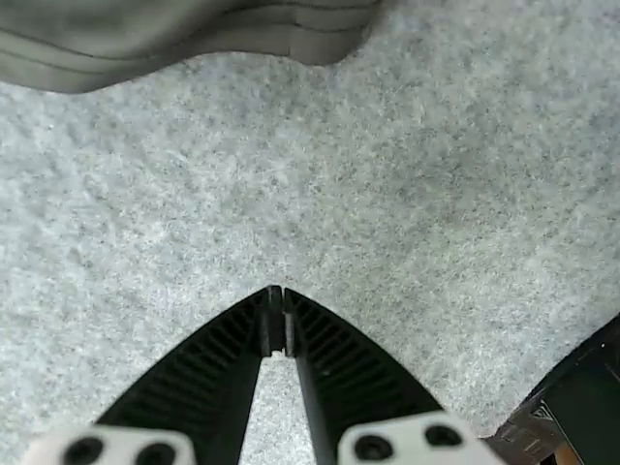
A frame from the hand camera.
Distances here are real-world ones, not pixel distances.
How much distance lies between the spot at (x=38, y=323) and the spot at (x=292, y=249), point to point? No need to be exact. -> 125 mm.
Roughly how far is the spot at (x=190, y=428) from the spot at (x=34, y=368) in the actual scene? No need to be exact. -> 180 mm.
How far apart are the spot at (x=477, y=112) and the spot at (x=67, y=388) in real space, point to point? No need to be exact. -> 228 mm.
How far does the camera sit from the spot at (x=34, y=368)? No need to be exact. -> 218 mm.
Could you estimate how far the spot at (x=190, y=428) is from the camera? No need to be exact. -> 80 mm.
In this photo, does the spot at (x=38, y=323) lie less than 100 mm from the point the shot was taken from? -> No.
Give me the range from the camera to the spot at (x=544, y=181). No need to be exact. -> 174 mm.
